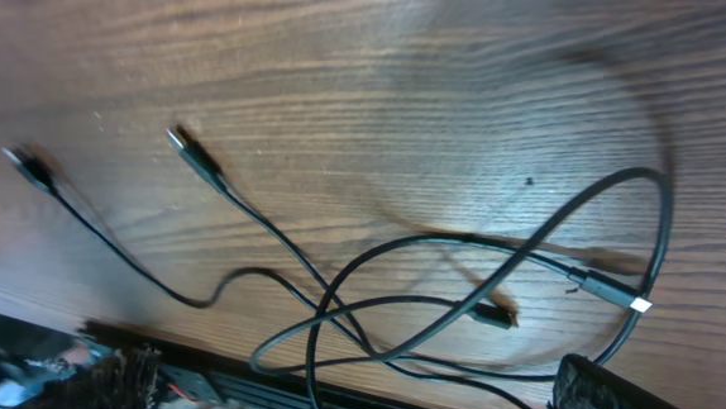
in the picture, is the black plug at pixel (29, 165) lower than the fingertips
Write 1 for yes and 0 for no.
0
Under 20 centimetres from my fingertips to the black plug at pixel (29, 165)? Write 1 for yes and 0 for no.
0
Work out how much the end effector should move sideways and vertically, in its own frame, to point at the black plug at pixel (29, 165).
left by 27.7 centimetres, then down by 2.4 centimetres
